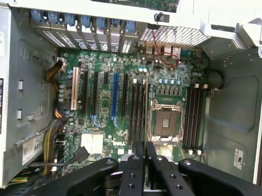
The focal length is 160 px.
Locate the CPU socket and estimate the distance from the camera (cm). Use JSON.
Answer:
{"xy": [166, 122], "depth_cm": 36.4}

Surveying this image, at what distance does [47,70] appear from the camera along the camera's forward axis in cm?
29.2

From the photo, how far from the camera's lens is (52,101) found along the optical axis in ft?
1.067

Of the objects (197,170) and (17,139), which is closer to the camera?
(197,170)

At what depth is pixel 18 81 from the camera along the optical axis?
0.679 feet

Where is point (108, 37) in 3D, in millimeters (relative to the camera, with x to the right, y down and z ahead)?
(-35, -99, 254)

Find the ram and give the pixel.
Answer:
(146, 106)

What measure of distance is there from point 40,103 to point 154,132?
236mm

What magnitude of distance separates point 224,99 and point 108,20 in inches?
10.26

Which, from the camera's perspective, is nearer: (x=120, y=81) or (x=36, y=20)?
(x=36, y=20)

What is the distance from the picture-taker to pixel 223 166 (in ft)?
1.014

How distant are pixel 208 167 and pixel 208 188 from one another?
1.1 centimetres

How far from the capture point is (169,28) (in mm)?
219

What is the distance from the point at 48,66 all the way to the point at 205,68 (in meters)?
0.332

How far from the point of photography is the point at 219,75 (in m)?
0.329

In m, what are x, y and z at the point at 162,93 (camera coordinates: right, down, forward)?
(0.070, -0.014, 0.356)

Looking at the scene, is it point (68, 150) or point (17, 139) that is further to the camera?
point (68, 150)

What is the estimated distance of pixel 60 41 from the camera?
28.7 centimetres

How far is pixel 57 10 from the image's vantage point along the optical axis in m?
0.183
